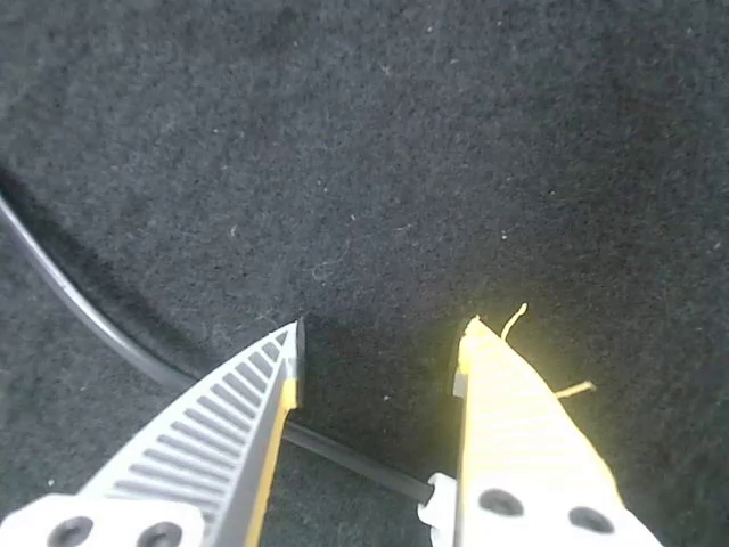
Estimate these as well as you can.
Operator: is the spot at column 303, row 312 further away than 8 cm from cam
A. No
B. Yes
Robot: B
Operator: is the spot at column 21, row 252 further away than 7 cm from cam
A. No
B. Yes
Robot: B
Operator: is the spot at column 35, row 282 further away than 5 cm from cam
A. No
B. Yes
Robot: B
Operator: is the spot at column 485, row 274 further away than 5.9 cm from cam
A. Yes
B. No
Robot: A
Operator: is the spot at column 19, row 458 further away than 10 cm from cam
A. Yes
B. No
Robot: A
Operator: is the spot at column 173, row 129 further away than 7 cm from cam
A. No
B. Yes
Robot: B
